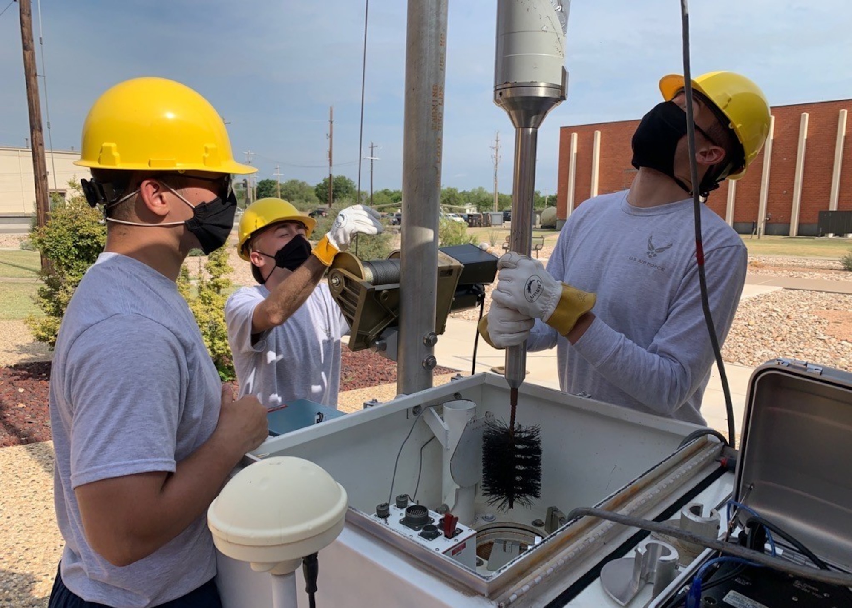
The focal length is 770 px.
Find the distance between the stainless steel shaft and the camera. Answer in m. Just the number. 1.55
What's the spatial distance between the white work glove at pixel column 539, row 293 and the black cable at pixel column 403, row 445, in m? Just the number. 0.43
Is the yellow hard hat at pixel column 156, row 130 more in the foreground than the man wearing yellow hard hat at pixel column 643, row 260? Yep.
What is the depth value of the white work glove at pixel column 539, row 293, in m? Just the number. 1.47
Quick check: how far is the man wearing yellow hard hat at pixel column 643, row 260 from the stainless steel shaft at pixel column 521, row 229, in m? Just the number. 0.33
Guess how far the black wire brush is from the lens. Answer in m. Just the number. 1.60
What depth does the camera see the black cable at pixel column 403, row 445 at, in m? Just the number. 1.59
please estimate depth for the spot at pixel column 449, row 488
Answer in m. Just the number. 1.67
